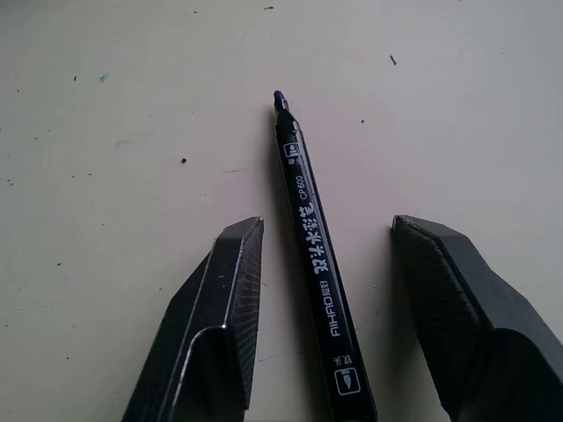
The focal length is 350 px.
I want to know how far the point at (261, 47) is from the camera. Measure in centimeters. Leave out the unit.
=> 13.9
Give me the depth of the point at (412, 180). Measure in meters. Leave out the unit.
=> 0.110
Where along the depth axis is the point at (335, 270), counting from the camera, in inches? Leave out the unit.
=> 3.6
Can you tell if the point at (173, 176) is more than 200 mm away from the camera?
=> no
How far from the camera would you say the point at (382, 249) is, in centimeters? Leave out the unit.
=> 10.1
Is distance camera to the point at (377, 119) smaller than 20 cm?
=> yes
